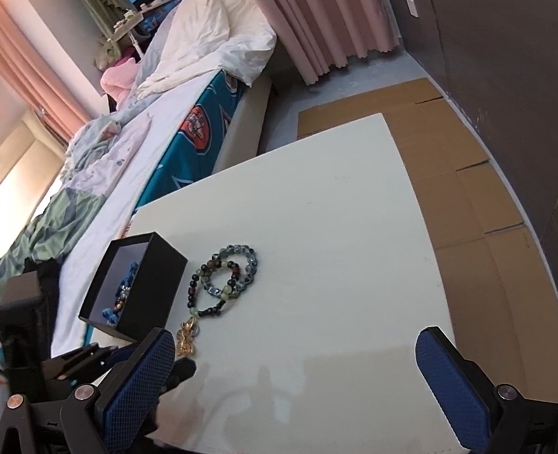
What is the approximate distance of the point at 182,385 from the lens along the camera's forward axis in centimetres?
22.9

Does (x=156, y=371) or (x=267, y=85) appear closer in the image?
(x=156, y=371)

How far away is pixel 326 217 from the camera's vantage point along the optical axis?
27.4cm

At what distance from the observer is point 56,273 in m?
0.53

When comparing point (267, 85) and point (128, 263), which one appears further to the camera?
point (267, 85)

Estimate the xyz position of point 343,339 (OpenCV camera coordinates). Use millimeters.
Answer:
(46, 80, 193)

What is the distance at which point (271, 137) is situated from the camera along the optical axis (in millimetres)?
1366

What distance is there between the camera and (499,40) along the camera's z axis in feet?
1.37

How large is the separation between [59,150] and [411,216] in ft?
9.25

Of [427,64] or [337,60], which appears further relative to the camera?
[337,60]

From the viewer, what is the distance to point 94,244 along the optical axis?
0.52m

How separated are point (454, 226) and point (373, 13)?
128.3cm

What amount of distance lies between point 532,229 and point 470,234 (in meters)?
0.19

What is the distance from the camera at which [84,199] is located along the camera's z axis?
67.2cm

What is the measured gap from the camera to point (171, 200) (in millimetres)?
450

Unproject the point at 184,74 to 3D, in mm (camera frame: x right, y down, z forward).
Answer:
(-431, -689, 1127)

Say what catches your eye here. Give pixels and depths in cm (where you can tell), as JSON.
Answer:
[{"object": "box", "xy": [135, 286], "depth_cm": 26.4}, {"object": "dark wall", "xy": [548, 66]}, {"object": "bed", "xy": [177, 113], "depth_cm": 82.2}]

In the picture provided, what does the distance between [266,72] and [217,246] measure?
1547mm
